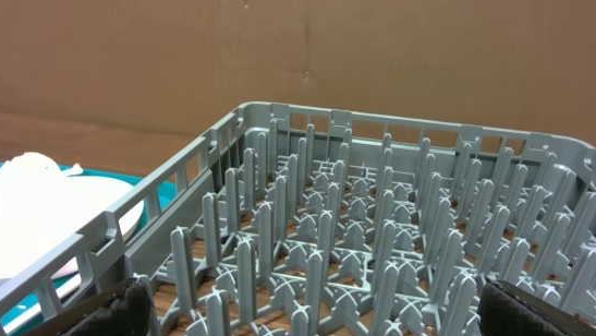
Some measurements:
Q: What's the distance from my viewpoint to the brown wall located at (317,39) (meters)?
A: Somewhere near 0.552 meters.
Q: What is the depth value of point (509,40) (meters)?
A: 0.486 meters from the camera.
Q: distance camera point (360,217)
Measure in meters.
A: Point (360,217) sits about 0.427 meters away.
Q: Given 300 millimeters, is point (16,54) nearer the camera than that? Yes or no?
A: No
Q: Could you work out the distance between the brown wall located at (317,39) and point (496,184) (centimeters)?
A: roughly 34.2 centimeters
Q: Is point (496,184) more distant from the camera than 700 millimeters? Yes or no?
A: No
